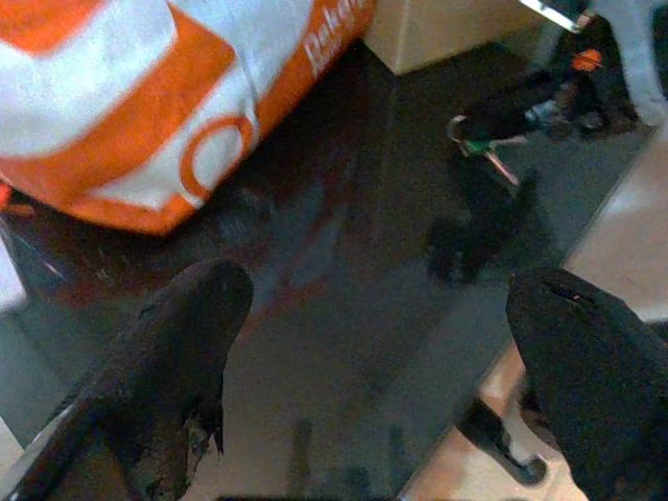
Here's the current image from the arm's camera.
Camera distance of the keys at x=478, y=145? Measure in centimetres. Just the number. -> 28.2
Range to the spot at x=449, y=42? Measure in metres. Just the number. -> 0.341
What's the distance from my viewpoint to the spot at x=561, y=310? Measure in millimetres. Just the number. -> 80
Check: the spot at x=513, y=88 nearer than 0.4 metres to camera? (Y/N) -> Y.
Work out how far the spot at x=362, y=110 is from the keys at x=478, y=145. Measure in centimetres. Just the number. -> 8.8
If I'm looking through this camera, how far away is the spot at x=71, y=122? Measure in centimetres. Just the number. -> 19.1
